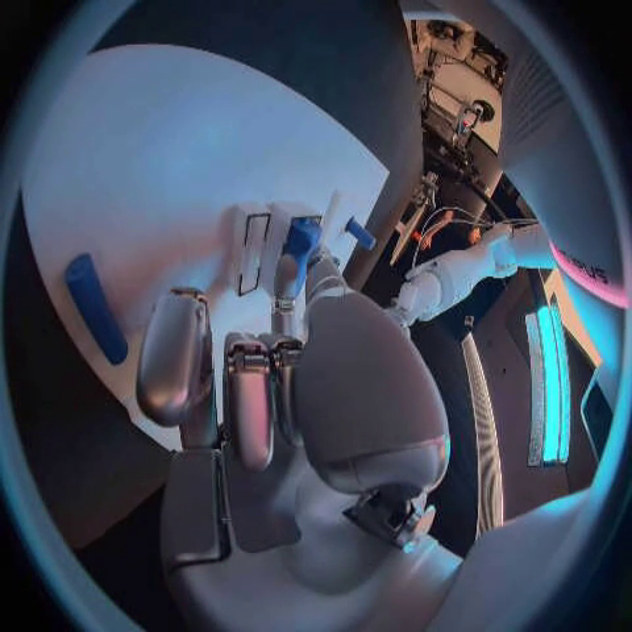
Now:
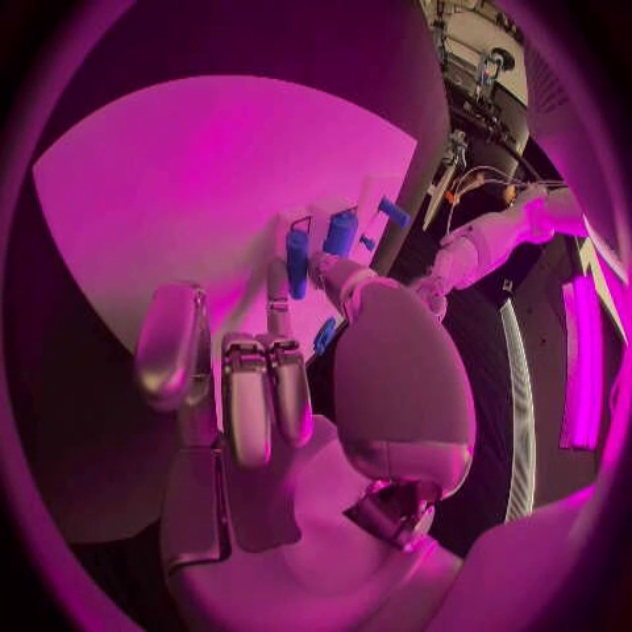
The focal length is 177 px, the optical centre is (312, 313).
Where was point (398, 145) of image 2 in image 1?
[370, 170]
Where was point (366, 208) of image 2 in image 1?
[333, 224]
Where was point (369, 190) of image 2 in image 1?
[337, 207]
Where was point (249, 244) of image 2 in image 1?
[203, 231]
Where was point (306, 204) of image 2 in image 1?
[266, 202]
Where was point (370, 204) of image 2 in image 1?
[337, 221]
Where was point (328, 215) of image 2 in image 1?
[289, 216]
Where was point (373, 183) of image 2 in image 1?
[341, 201]
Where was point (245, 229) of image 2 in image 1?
[200, 214]
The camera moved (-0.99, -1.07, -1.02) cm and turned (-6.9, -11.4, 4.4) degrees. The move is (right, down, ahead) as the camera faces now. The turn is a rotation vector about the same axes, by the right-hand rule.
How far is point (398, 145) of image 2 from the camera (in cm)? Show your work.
Same point in image 1: (370, 170)
Lens distortion: too large to triangulate
Estimated depth: about 18.0 cm
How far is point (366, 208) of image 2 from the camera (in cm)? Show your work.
Same point in image 1: (333, 224)
Lens distortion: too large to triangulate
Estimated depth: about 20.3 cm
